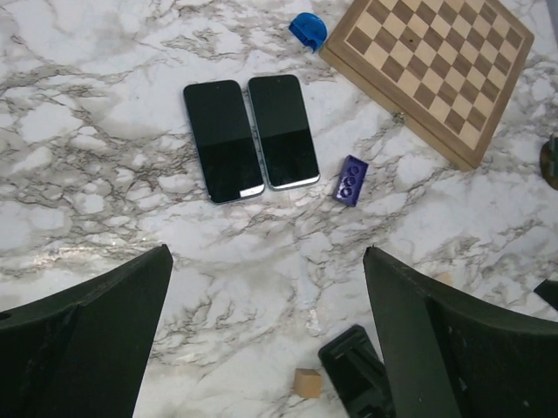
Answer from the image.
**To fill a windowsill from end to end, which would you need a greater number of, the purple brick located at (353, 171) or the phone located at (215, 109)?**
the purple brick

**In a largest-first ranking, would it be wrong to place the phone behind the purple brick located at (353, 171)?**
yes

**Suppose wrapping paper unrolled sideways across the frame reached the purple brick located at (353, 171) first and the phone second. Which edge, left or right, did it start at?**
right

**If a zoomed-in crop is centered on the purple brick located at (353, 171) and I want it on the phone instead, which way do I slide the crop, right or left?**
left

